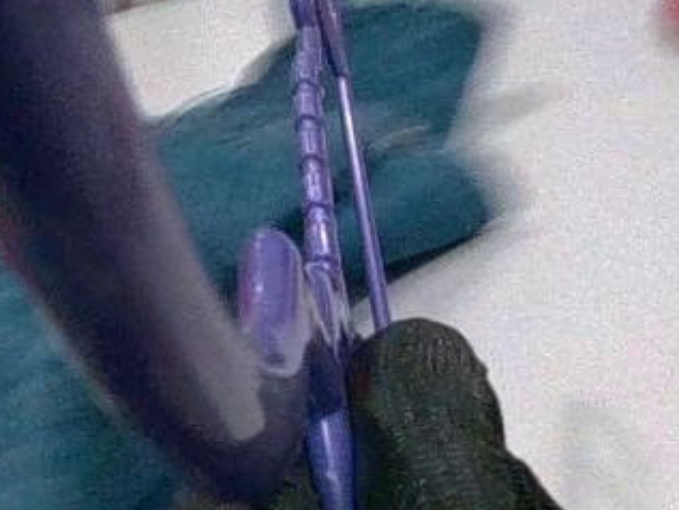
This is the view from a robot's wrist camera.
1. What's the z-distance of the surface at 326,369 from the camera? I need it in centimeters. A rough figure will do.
~8 cm
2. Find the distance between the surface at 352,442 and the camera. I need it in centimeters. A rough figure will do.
~7 cm
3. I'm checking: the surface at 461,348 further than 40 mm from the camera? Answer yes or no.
yes
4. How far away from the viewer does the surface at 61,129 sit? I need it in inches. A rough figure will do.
~2 in
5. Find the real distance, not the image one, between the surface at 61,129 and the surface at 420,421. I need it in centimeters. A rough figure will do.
~4 cm
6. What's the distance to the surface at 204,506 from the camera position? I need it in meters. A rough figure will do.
~0.06 m
